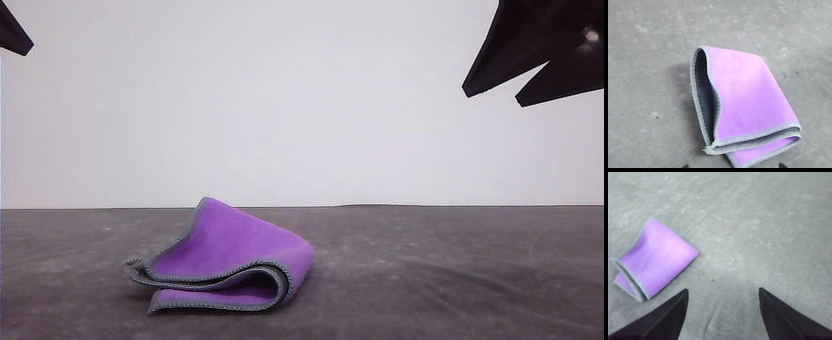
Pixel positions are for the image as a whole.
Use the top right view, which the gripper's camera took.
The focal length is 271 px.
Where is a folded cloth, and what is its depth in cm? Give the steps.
Pixel: (744, 106)
Edge pixels: (710, 46), (762, 160)
Span in the image = sqrt((762 - 710)^2 + (160 - 46)^2) = 125 px
Physical span: about 14.8 cm
Depth = focal length * physical span / span in the image = 271 * 14.8 / 125 = 32.1 cm
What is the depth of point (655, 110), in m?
0.315
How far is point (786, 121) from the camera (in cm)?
32.7
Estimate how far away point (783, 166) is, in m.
0.137
